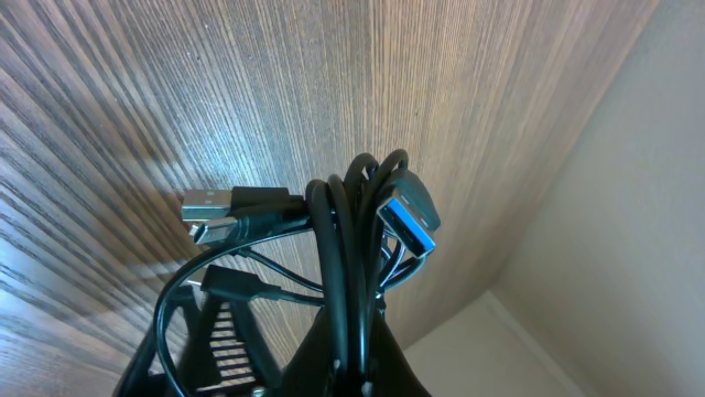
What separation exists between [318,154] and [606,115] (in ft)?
1.528

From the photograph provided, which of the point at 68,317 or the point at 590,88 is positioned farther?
the point at 590,88

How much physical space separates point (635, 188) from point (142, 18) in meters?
0.623

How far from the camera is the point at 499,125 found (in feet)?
1.246

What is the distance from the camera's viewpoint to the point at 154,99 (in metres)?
0.172

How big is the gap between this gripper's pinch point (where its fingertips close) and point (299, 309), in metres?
0.335

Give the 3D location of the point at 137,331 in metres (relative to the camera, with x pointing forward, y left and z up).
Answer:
(0.279, 0.170, -0.104)

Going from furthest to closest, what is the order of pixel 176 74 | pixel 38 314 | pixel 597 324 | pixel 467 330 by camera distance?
pixel 467 330 → pixel 597 324 → pixel 38 314 → pixel 176 74

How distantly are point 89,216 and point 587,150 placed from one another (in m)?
0.631

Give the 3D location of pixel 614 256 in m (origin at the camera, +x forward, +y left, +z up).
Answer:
(0.600, -0.443, -0.096)

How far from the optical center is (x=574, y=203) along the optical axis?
62.0 cm

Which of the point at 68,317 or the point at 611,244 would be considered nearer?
the point at 68,317

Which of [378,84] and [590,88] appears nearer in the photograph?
[378,84]

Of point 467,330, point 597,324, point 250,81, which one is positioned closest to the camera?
point 250,81

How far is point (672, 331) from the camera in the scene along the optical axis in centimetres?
56.9

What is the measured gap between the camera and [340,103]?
238 mm

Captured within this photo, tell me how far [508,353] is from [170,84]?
0.979 metres

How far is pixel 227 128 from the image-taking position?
0.204m

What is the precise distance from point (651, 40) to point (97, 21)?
54.9cm

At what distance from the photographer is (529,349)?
2.957ft

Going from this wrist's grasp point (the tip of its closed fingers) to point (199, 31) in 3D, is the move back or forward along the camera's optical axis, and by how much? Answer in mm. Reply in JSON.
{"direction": "forward", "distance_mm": 67}

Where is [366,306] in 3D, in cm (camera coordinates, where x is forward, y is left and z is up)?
(7.9, -0.3, -2.4)

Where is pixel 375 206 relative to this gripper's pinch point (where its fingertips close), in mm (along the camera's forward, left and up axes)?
(2, -7, 32)

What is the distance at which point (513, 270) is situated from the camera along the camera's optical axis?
2.805 ft

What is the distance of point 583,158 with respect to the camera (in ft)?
1.859

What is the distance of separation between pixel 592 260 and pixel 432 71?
0.569 meters

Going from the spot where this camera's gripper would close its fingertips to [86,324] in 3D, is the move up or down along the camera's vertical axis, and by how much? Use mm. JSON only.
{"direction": "down", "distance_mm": 53}
